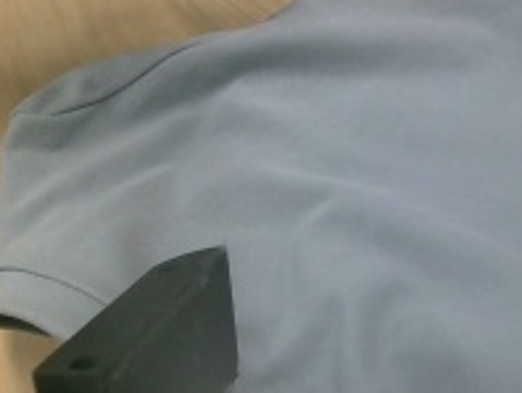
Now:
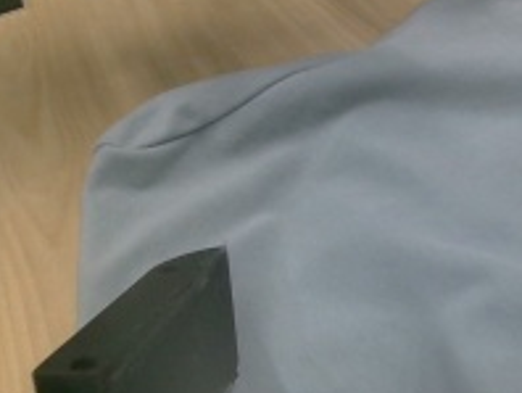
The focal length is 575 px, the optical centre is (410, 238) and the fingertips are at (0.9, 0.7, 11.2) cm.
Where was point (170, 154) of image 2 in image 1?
[77, 120]
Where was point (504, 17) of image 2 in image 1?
out of view
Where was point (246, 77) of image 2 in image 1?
[143, 53]
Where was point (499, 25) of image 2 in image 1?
[370, 3]
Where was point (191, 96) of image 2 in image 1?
[95, 70]
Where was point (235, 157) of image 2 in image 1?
[136, 121]
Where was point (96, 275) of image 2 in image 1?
[9, 218]
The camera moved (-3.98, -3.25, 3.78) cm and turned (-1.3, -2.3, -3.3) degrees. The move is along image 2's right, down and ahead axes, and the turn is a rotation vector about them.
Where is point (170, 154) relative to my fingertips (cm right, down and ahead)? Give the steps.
Same point in image 1: (77, 120)
Lens distortion: small
With the camera's turn undone = (77, 120) rotated by (1.3, 2.3, 3.3) degrees = (113, 91)
Shift in y = 91 - 154 = -63 px
Pixels from centre = 91 - 238 = -147 px
Depth = (focal length × move down - pixels from centre × move ahead) / shift = (575 × (-3.25) - (-147) × 3.78) / (-63) = (-1868.75 - (-555.66)) / (-63) = -1313.09 / (-63) = 20.8 cm
Right of the camera = (x - centre x) × depth / focal length = (170 - 410) × 20.8 / 575 = -8.7 cm
Down from the camera = (y - centre y) × depth / focal length = (154 - 238) × 20.8 / 575 = -3.0 cm
Offset = (right, down, depth) - fingertips = (-8.7, -3.0, 20.8) - (0.9, 0.7, 11.2) = (-9.6, -3.7, 9.6) cm
Between the fingers? no
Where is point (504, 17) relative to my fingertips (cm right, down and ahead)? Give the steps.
Same point in image 1: out of view, so can't triangulate
Depth by eye ≈ 24.7 cm
Right of the camera = (x - centre x) × depth / focal length = (504 - 410) × 24.7 / 575 = 4.0 cm
Down from the camera = (y - centre y) × depth / focal length = (17 - 238) × 24.7 / 575 = -9.5 cm
Offset = (right, down, depth) - fingertips = (4.0, -9.5, 24.7) - (0.9, 0.7, 11.2) = (3.1, -10.2, 13.5) cm
Between the fingers? no
